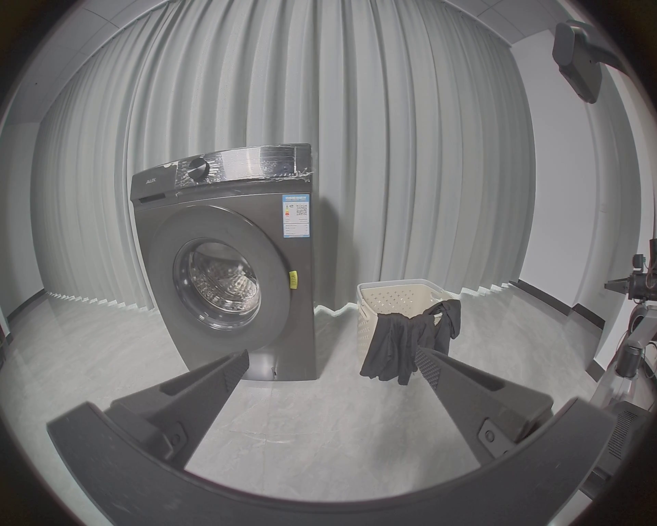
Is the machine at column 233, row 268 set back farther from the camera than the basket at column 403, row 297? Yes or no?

no

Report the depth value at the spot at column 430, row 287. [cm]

Depth: 76.8 cm.

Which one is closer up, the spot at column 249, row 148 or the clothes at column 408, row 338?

That would be the spot at column 249, row 148.

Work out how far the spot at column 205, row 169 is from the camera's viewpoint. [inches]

About 14.2 in.

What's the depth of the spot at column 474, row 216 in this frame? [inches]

Close to 42.3 in.

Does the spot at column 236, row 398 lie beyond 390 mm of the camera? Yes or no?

yes

